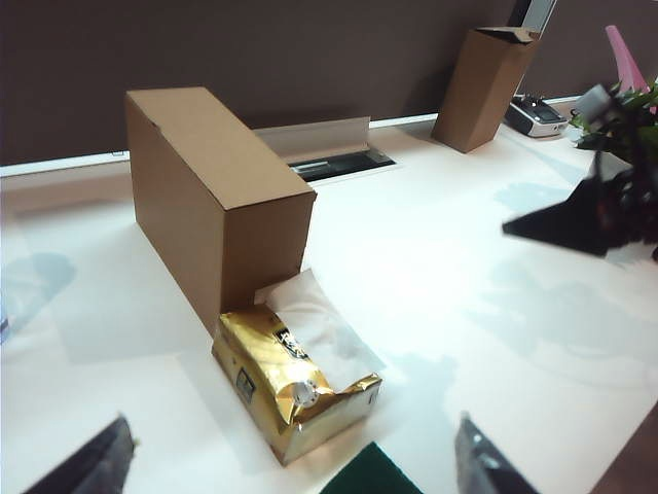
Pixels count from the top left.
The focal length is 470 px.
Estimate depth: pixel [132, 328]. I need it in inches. 18.6
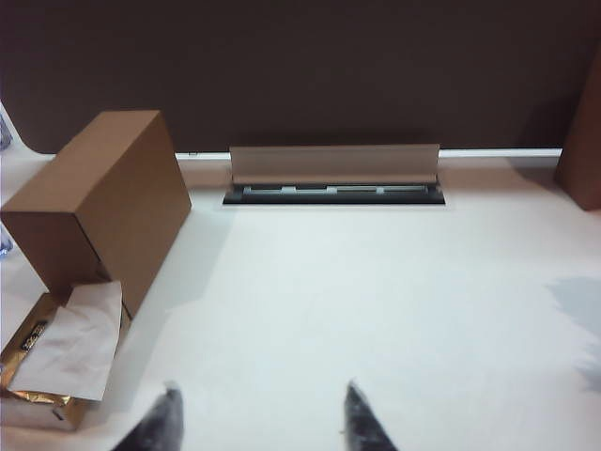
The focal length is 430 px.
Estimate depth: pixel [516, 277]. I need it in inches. 22.4
